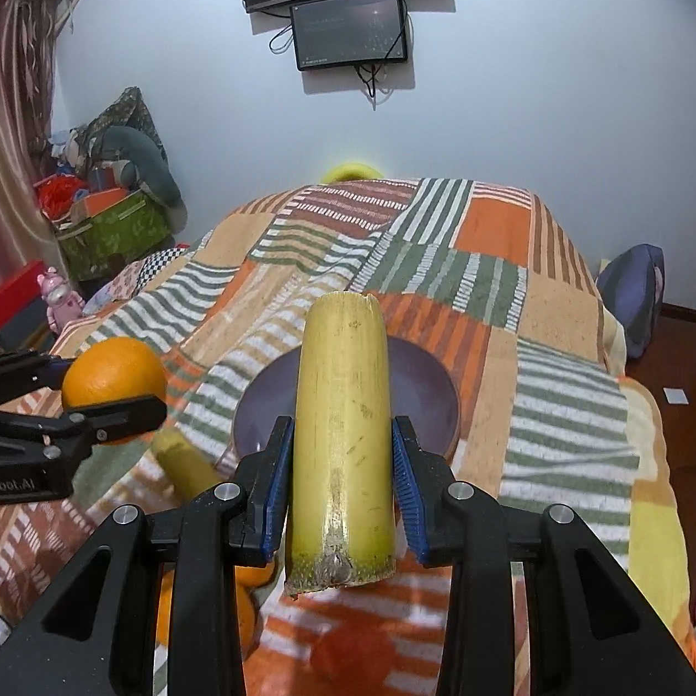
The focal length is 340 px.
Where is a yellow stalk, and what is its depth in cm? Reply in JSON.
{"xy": [342, 437], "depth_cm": 9.7}
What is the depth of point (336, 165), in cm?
121.4
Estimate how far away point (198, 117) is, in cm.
115.7
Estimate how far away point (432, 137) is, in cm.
104.5
